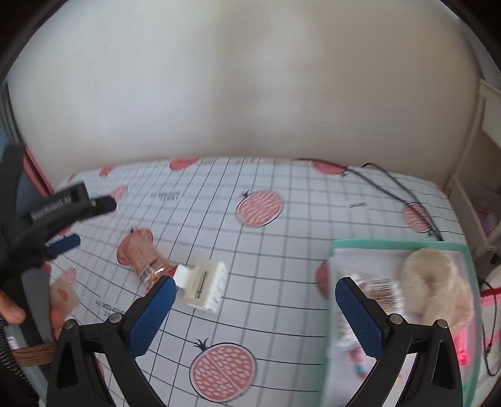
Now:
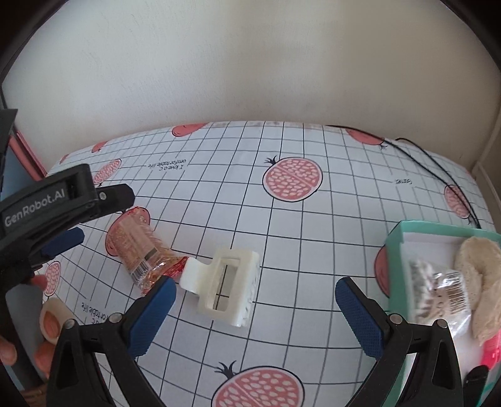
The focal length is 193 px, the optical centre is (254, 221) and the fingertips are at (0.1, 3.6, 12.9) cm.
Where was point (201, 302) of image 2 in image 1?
[185, 294]
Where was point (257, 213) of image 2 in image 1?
[230, 235]
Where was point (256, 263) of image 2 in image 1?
[222, 269]
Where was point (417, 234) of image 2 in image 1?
[354, 249]
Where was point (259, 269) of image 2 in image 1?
[228, 275]
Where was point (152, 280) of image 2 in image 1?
[153, 281]
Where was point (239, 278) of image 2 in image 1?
[209, 277]
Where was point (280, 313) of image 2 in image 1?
[241, 306]
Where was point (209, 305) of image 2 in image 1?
[191, 296]
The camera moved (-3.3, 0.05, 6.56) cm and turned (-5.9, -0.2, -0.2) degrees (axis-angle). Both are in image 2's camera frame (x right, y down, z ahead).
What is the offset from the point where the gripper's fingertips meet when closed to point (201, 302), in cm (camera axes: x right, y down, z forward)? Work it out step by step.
In image 1: (185, 294)
Lens distortion: too large to triangulate
Estimated depth: about 11.8 cm
Right of the camera: about -3.6 cm
Down from the camera: about 5.4 cm
Offset = (right, down, depth) - fingertips = (-3.6, 5.4, 11.8) - (0.1, 3.6, 12.9) = (-3.7, 1.8, -1.1) cm
Between the fingers? maybe
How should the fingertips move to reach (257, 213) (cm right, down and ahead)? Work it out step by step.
In image 1: (230, 235)
Lens distortion: small
Corrected for the turn = (230, 235) rotated by (5.9, 0.2, 0.2) degrees = (231, 215)
Shift in x = 231 - 257 = -26 px
Pixels from centre = 231 - 254 = -23 px
Depth = (focal length * move right - pixels from centre * move ahead) / shift = (193 * (-3.3) - (-23) * 6.56) / (-26) = (-636.9 - (-150.88)) / (-26) = -486.02 / (-26) = 18.7 cm
Right of the camera = (x - centre x) * depth / focal length = (257 - 254) * 18.7 / 193 = 0.3 cm
Down from the camera = (y - centre y) * depth / focal length = (213 - 221) * 18.7 / 193 = -0.8 cm
Offset = (right, down, depth) - fingertips = (0.3, -0.8, 18.7) - (0.1, 3.6, 12.9) = (0.2, -4.4, 5.8) cm
Between the fingers? no
